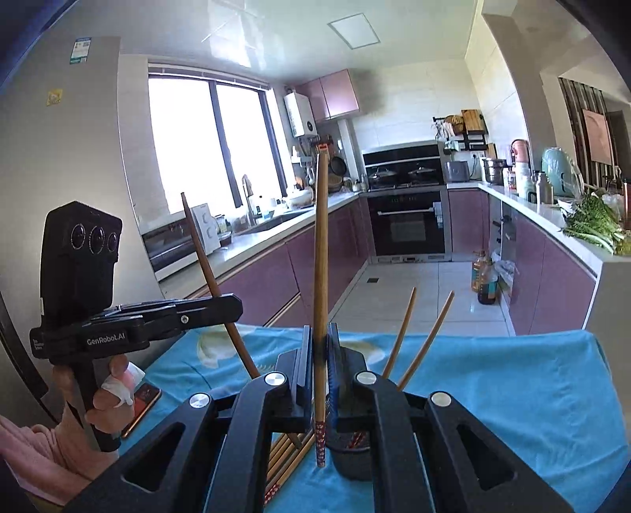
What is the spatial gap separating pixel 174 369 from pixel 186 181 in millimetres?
1424

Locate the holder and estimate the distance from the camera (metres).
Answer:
(349, 454), 0.163 metres

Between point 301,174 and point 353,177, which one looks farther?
point 353,177

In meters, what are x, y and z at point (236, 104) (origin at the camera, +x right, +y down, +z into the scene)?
(-0.763, -1.601, 1.798)

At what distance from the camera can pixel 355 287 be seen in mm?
2235

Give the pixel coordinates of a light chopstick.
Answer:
(321,252)

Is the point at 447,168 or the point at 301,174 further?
the point at 301,174

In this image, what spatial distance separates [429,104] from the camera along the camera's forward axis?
2.043 m

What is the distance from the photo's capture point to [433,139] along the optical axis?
2.212m

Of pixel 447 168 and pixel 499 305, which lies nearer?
pixel 499 305

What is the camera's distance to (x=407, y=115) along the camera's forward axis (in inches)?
87.22

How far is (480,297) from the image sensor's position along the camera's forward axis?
150.2cm

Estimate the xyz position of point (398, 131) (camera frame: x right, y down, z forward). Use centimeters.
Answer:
(94.6, -164.8, 235.3)

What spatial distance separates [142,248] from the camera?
21.39 inches

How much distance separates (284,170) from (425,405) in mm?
2611

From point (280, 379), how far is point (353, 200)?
2.422m

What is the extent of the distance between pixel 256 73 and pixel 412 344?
2614 millimetres

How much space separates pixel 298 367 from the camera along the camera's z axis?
0.287 ft

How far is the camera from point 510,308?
45.36 inches
